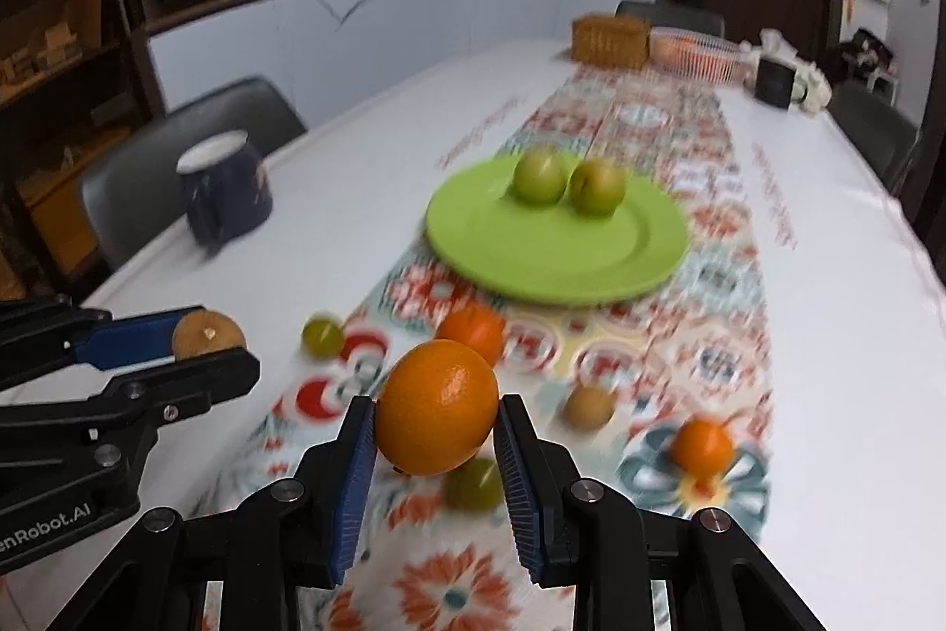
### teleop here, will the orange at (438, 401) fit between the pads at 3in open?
Yep.

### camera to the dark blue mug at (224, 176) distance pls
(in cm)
35.9cm.

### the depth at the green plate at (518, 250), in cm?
33.3cm.

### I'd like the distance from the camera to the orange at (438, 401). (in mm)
103mm.

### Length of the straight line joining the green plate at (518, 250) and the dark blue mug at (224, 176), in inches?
10.5in.

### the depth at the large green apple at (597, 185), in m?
0.335m.

